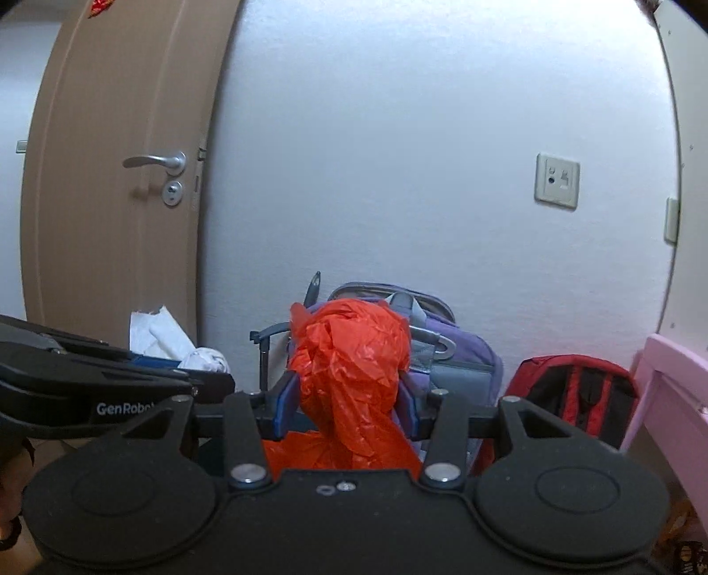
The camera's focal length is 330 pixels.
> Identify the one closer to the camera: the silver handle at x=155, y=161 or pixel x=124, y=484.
pixel x=124, y=484
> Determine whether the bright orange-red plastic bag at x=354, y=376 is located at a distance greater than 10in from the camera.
no
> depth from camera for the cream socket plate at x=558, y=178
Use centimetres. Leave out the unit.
46.2
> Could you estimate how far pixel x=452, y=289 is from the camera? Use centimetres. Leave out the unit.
57.0
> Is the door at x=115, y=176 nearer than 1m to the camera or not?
yes
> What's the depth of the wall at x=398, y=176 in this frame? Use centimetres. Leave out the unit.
56.2
